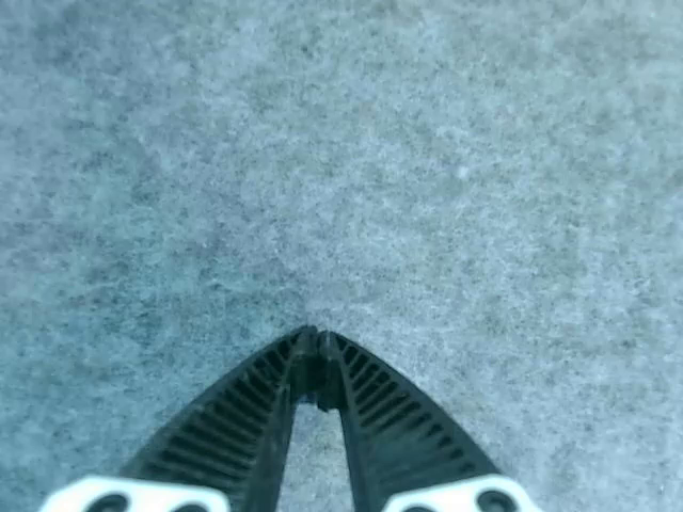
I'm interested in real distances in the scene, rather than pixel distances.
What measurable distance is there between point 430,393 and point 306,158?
0.253 ft

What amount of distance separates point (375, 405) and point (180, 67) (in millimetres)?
113

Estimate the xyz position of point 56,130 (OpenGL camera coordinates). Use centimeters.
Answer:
(-8.6, 3.6, -14.0)

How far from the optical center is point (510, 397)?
138 millimetres

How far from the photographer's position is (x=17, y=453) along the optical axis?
127mm

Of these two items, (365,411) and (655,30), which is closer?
(365,411)

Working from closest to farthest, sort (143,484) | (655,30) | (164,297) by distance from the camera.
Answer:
1. (143,484)
2. (164,297)
3. (655,30)

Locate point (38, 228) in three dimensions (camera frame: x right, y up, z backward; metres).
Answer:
(-0.088, 0.008, -0.135)

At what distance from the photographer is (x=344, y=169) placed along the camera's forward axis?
0.143m

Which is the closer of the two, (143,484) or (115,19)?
(143,484)

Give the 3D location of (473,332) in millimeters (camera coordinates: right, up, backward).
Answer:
(35, -22, -139)

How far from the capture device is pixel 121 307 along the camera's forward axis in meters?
0.134

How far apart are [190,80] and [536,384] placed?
0.135 meters

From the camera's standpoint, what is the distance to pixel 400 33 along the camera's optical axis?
0.150 meters

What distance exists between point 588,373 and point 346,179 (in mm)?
90

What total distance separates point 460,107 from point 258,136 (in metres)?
0.062

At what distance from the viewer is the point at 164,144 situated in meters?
0.141

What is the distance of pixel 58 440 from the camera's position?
128 mm

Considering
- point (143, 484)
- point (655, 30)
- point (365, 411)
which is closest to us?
point (143, 484)

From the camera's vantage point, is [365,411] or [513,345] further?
[513,345]

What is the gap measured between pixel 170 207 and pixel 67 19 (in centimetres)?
6.7

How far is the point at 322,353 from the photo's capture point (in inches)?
4.60

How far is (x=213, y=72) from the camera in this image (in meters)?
0.145
